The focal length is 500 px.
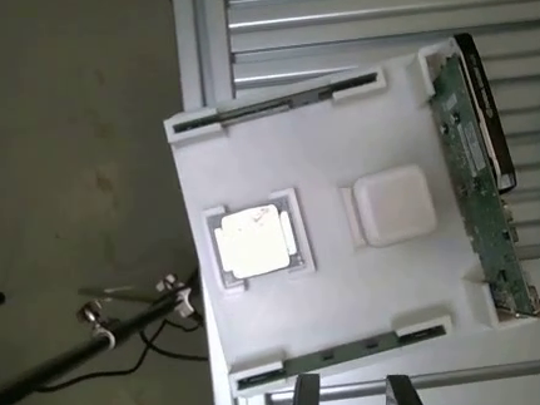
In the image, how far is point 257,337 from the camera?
330 mm

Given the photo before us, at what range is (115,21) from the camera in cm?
125.8

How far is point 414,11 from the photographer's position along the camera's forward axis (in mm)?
340

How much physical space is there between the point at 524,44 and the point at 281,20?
17.2 centimetres

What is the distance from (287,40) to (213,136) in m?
0.088

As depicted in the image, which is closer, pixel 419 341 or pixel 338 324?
pixel 419 341

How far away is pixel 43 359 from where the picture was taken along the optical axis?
1.218m

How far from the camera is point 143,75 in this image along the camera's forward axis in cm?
123.9

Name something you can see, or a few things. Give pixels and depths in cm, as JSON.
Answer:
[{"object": "ram", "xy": [292, 99], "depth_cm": 32.0}, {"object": "tray", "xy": [292, 184], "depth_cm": 33.4}]

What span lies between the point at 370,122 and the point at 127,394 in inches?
41.92

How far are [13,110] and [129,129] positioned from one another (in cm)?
30.0

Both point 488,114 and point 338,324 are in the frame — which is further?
point 338,324

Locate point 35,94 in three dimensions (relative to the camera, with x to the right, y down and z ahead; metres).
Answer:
(-0.575, -0.266, 1.270)

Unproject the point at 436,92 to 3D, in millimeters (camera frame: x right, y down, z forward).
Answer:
(103, -68, 297)

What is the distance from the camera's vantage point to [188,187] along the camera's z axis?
1.116 ft

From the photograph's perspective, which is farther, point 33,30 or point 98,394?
point 33,30

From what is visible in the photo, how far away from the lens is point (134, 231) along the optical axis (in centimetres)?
121.4

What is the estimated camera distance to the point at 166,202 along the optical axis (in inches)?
47.62
